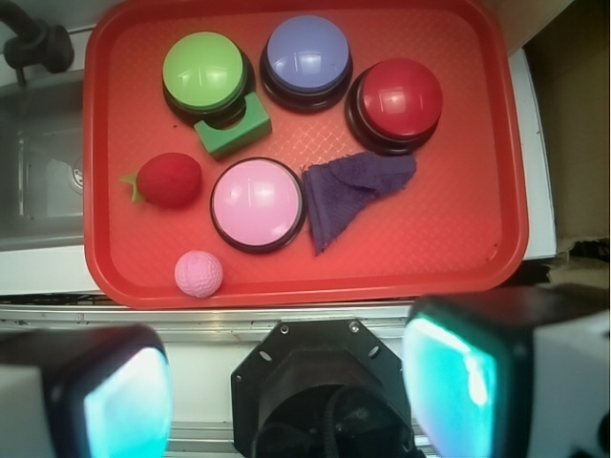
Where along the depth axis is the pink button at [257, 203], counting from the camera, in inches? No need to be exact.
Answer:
Estimated at 10 in.
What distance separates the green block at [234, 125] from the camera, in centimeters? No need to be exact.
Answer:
It's about 28 cm away.
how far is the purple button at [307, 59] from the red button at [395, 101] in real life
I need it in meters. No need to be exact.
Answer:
I get 0.08 m.
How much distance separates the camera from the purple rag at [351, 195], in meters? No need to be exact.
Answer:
Approximately 0.28 m.
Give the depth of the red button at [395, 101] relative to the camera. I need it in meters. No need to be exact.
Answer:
Somewhere near 0.27 m.
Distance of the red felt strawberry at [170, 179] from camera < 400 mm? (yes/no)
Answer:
Yes
